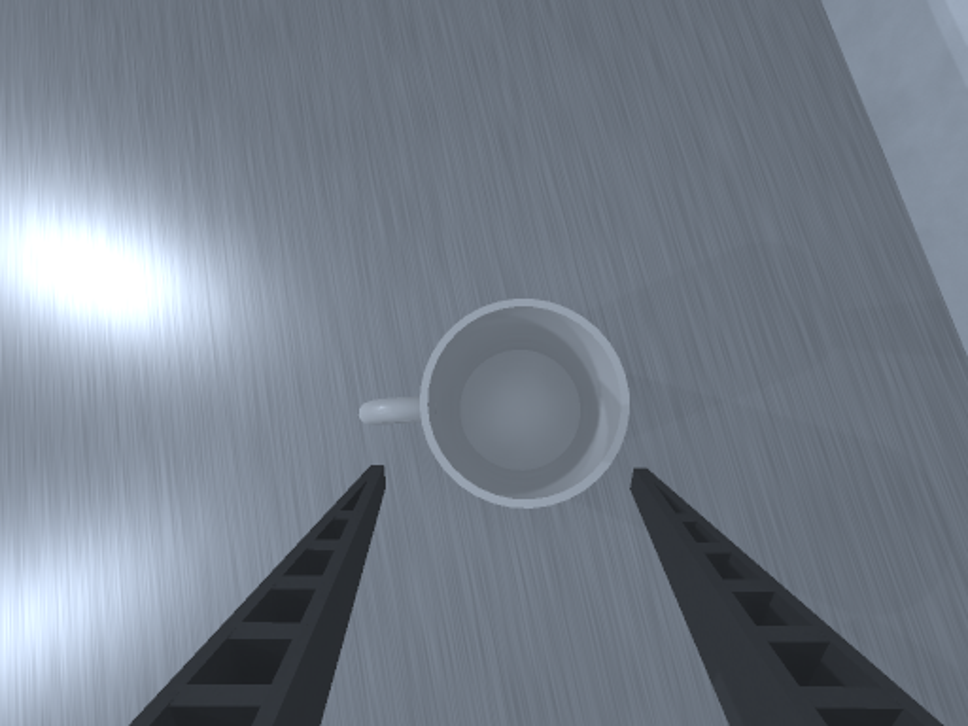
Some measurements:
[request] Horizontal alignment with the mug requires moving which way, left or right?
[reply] right
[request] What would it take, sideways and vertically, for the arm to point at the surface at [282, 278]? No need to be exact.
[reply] 14 centimeters left, 3 centimeters up
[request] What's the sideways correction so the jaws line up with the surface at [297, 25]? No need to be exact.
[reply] 14 centimeters left
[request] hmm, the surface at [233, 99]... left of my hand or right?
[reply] left
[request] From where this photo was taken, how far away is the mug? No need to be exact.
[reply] 24 centimeters
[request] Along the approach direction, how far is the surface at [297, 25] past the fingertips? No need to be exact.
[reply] 26 centimeters
